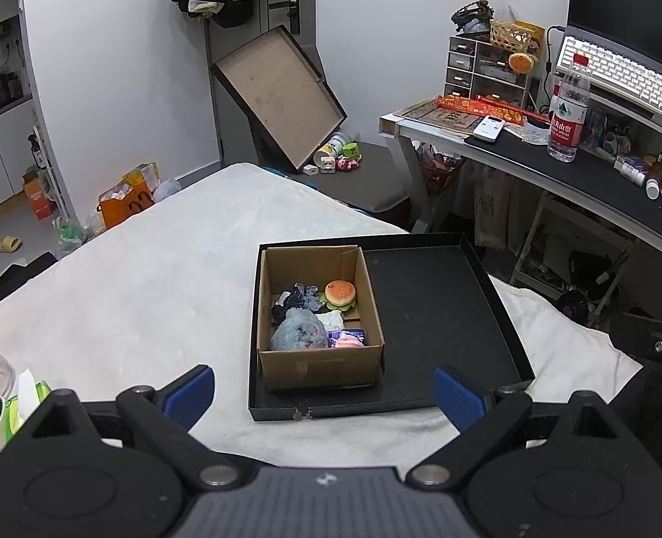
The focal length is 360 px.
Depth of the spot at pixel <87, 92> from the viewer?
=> Approximately 1193 millimetres.
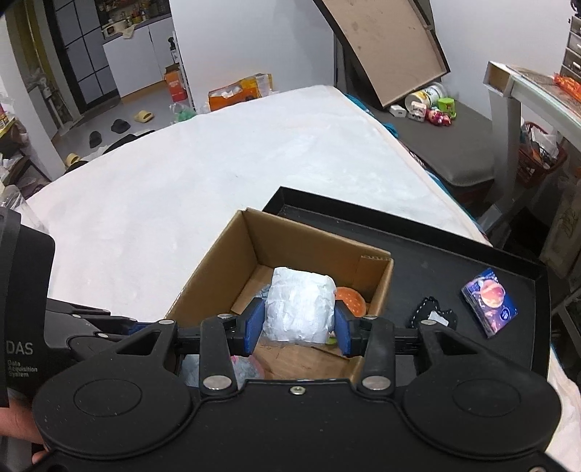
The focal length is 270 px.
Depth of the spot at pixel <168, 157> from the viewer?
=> Approximately 505 millimetres.
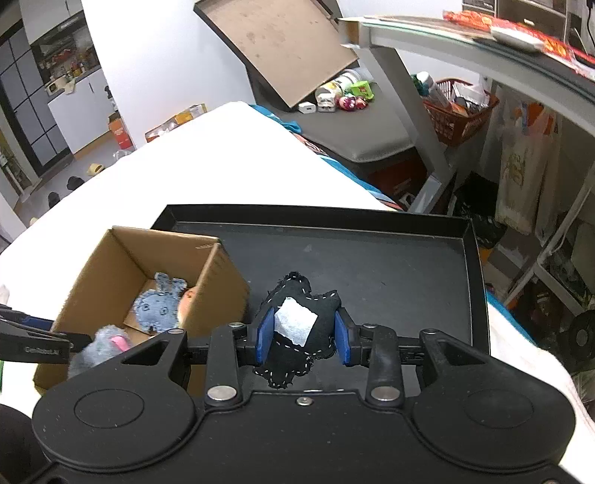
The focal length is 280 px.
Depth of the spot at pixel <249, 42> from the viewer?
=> Approximately 570 millimetres.
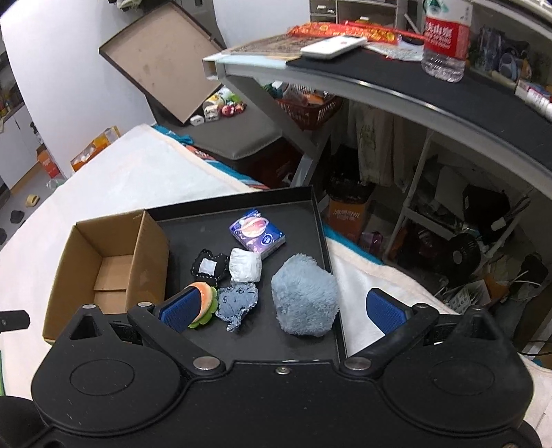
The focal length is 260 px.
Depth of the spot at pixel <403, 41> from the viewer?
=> Approximately 343 millimetres.
